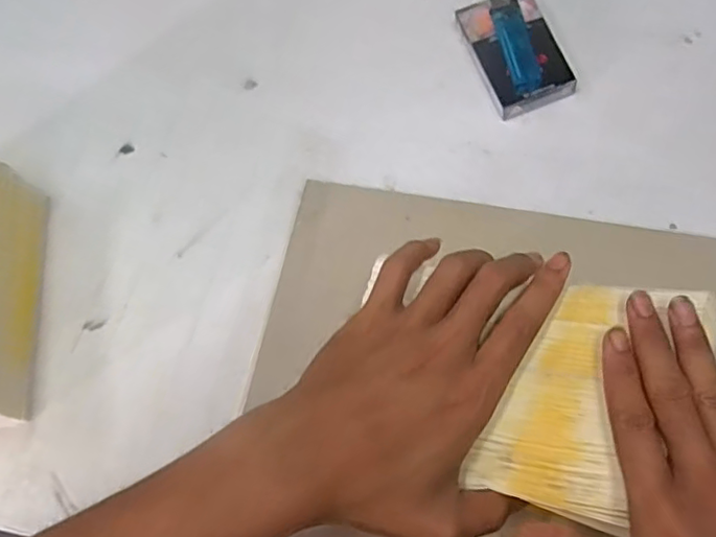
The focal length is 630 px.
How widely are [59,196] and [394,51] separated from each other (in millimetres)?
292

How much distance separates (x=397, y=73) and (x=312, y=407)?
13.05 inches

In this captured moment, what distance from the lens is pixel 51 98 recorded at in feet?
1.916

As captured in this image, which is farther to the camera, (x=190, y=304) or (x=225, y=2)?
(x=225, y=2)

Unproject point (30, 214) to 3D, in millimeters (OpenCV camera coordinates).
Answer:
(-239, -38, 527)

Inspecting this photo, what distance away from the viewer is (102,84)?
0.579m

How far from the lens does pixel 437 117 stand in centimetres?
50.5

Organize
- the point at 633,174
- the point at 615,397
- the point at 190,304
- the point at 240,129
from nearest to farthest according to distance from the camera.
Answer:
the point at 615,397 < the point at 633,174 < the point at 190,304 < the point at 240,129

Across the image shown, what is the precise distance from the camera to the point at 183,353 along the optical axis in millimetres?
480

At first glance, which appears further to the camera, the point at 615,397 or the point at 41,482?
the point at 41,482

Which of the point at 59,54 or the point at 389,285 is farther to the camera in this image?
the point at 59,54

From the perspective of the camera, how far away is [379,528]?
0.274m

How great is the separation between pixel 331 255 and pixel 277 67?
178 mm

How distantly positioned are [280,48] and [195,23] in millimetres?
83

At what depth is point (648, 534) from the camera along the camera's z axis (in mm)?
247

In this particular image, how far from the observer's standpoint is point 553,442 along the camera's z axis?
0.958 feet

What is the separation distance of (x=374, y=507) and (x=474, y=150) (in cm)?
30.6

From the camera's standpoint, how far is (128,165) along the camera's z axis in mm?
549

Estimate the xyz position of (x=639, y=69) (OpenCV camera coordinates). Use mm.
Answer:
(223, -157, 472)

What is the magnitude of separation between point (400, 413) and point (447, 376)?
0.091ft

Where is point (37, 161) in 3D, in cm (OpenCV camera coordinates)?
(-25.0, -8.4, 56.5)

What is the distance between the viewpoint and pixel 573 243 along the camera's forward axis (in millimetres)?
441

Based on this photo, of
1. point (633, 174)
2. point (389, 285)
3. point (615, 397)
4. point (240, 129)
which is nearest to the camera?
point (615, 397)
